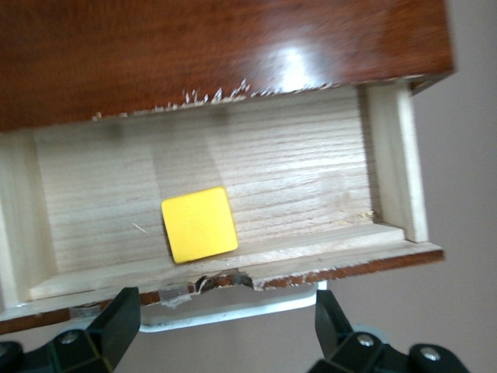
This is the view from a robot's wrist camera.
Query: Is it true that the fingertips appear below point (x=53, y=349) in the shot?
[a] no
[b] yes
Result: a
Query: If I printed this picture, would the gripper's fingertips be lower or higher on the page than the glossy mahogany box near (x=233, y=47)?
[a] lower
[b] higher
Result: a
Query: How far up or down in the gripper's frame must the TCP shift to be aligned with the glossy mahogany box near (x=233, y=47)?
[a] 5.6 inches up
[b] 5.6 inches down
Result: a
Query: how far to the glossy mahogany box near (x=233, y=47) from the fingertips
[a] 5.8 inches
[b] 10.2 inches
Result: a
